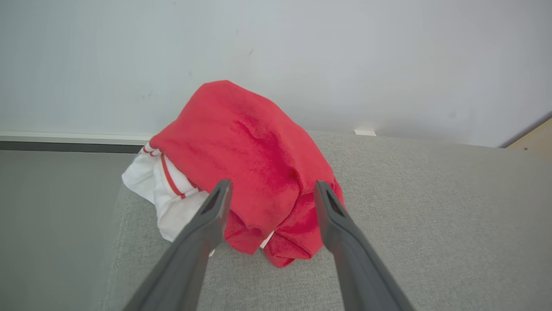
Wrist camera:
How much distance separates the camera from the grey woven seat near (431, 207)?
Roughly 0.267 m from the viewpoint.
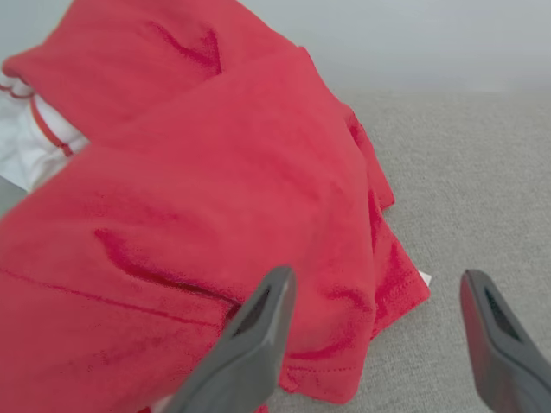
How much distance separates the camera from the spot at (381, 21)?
Roughly 0.542 m from the viewpoint.
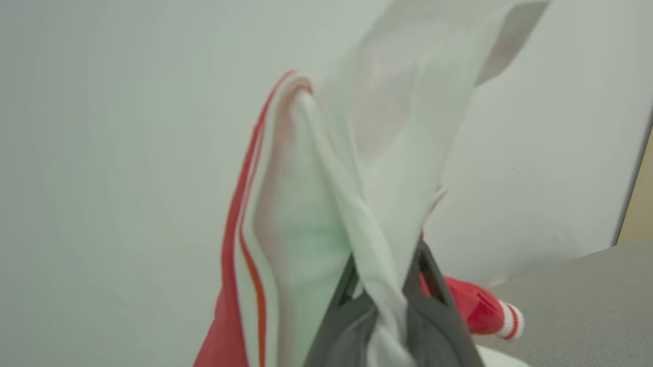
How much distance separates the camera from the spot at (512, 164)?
Roughly 0.985 m from the viewpoint.
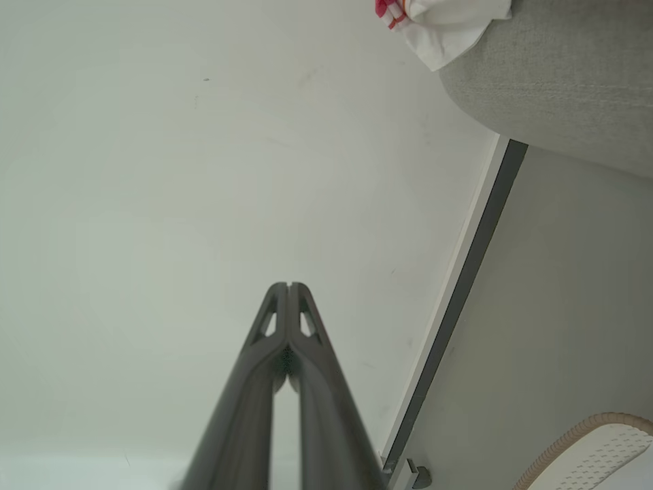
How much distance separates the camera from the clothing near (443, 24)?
Roughly 0.265 m from the viewpoint.
